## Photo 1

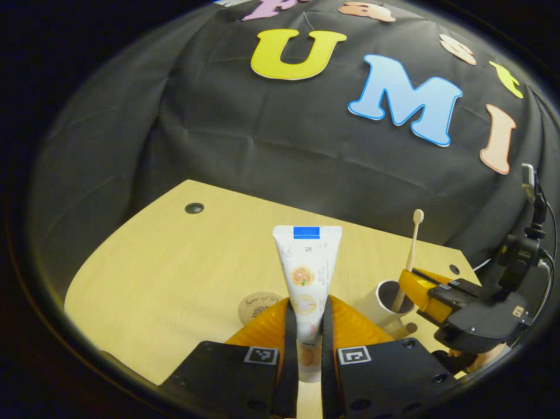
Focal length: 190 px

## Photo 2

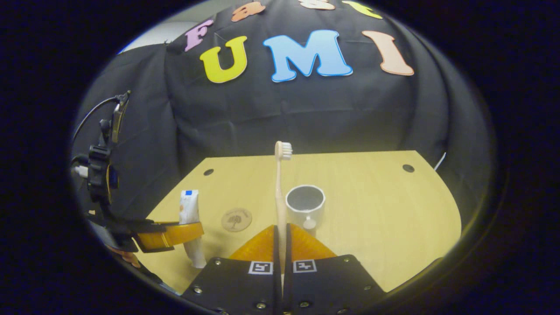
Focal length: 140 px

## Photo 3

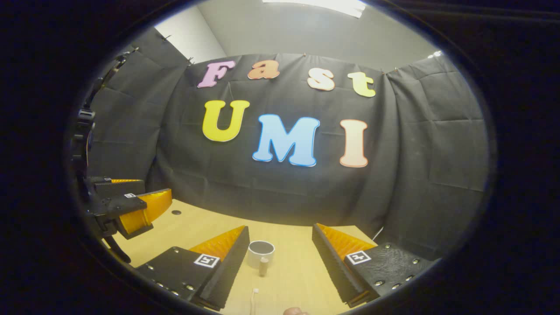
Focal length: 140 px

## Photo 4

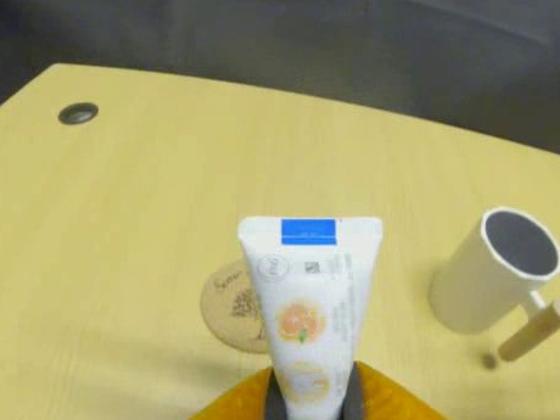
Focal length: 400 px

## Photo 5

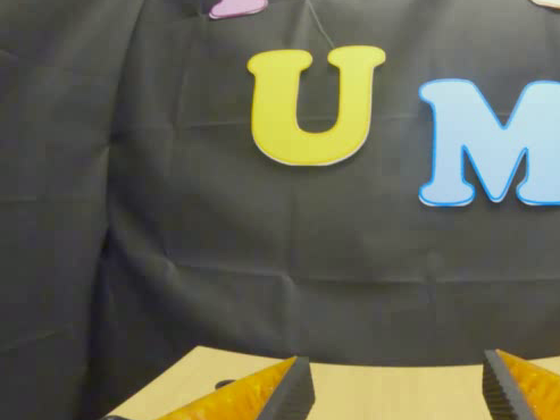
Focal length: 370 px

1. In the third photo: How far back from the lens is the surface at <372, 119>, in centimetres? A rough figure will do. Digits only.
75
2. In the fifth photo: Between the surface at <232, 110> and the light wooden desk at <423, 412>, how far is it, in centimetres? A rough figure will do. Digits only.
94
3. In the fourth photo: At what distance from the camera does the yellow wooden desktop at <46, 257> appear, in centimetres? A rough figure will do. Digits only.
33
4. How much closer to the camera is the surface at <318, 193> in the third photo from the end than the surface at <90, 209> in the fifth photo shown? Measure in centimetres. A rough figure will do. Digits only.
29
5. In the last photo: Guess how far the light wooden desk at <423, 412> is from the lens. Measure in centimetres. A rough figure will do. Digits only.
51
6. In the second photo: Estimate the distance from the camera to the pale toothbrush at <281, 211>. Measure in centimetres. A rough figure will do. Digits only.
14
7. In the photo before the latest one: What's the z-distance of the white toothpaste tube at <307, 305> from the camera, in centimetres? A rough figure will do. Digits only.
10
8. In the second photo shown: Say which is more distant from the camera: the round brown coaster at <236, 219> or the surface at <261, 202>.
surface at <261, 202>
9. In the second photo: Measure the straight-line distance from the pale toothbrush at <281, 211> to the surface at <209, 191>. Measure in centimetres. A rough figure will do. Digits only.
44
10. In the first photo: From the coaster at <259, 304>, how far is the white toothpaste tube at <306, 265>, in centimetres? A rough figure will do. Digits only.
28
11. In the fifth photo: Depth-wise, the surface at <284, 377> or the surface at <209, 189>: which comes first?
surface at <284, 377>
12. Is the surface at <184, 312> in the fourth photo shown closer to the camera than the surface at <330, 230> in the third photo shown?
nope
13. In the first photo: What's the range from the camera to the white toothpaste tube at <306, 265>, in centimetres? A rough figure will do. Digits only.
9
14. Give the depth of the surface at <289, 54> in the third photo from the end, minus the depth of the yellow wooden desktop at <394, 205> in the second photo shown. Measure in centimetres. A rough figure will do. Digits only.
60
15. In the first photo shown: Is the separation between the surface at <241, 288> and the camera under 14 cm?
nope
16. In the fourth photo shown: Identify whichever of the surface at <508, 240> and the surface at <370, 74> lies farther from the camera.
surface at <370, 74>
